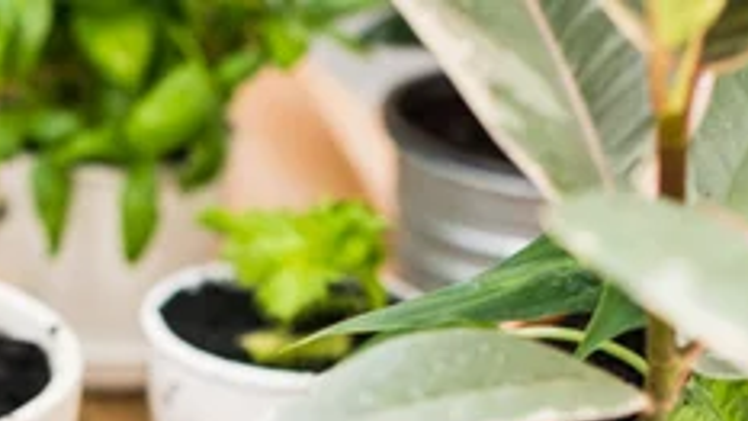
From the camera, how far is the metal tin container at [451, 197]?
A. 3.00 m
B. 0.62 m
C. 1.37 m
C

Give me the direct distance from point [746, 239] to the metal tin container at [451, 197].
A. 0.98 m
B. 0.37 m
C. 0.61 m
C

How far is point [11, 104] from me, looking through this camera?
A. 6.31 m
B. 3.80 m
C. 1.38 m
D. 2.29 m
C

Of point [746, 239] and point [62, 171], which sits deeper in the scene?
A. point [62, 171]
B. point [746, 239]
A

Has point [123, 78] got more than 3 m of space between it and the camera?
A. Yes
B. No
B

